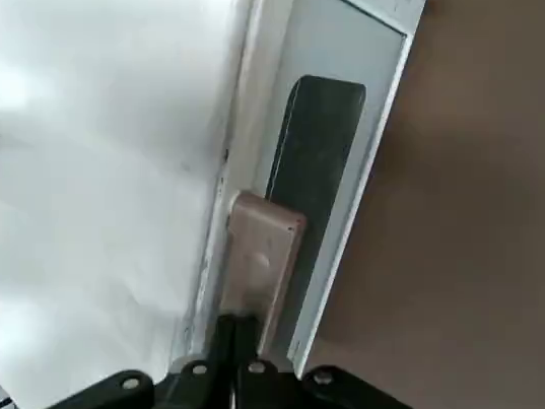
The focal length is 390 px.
Which is nearer to the camera, would you say: the surface at 368,286 or the metal handle at 264,256? Tell me briefly.
The metal handle at 264,256 is closer to the camera.
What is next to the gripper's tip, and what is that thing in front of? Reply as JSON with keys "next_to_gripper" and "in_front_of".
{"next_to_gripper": "pinkish metallic piece", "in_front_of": "dark rounded recess or strip"}
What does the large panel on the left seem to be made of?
It seems to be made of shiny metal or a metal-like foil.
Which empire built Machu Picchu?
Machu Picchu was built by the Inca Empire in the 15th century.
nearer the camera? the surface at 227,153 or the surface at 447,286
Tell me briefly.
Should be the surface at 227,153.
Where along the depth axis is the surface at 260,363, counting from the camera? Roughly is fine. Tell me briefly.
I'd say 0.11 meters.
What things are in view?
Shiny silvery panel, grey frame with a dark recess, pinkish metallic piece, black gripper, brown surface
